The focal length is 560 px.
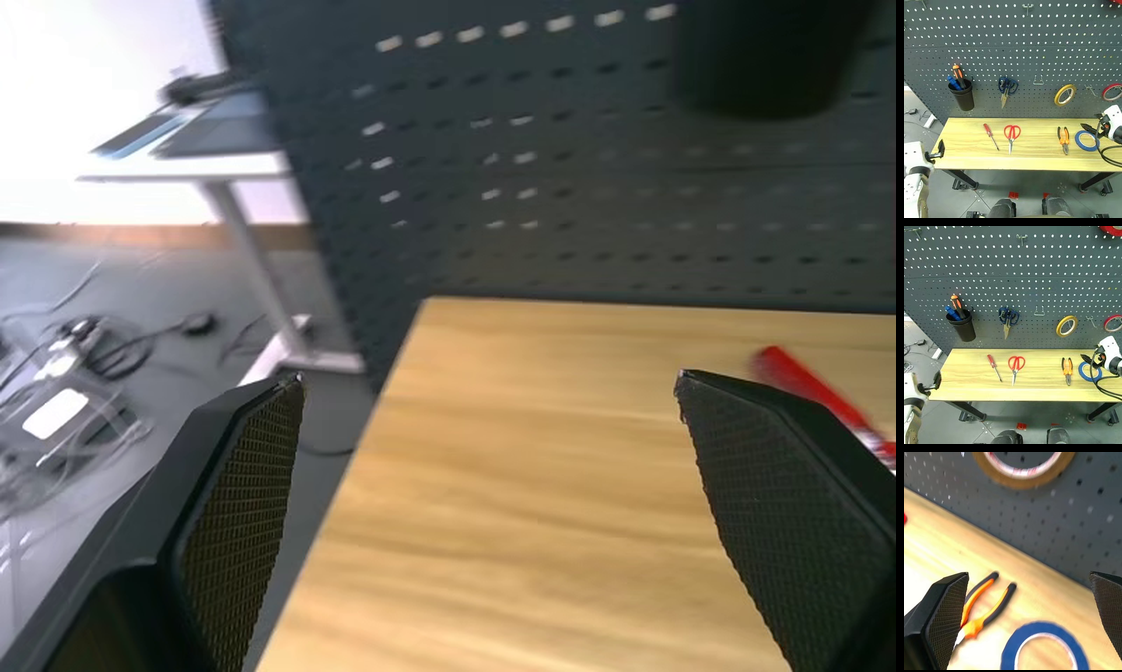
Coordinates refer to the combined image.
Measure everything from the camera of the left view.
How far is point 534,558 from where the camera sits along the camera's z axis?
0.845 ft

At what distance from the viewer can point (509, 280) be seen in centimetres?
39.3

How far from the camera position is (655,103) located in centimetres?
28.6

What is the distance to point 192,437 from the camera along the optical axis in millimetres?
73

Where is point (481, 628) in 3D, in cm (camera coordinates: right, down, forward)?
(1.5, 12.6, 23.8)

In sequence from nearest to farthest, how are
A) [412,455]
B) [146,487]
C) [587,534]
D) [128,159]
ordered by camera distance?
[146,487] < [587,534] < [412,455] < [128,159]

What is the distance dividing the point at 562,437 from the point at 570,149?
16.4 cm

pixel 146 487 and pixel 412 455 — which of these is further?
pixel 412 455

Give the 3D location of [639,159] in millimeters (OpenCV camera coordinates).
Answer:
(107, -101, 308)

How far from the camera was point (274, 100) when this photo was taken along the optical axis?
34.9 centimetres

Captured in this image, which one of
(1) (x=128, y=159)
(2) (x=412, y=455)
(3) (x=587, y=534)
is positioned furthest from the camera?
(1) (x=128, y=159)

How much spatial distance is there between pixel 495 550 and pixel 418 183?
0.751ft

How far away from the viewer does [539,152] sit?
1.057ft

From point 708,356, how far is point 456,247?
17.6 cm

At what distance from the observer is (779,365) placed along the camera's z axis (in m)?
0.30

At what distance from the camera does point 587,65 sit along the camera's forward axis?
282 millimetres

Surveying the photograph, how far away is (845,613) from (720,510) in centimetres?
2.7

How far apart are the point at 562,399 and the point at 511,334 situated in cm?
6.7

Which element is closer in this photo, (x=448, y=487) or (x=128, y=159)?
(x=448, y=487)

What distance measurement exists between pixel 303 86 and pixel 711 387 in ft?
1.05

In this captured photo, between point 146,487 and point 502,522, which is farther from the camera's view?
point 502,522

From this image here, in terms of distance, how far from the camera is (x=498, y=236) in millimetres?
372

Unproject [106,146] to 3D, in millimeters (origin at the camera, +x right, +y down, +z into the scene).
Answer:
(-548, -309, 878)
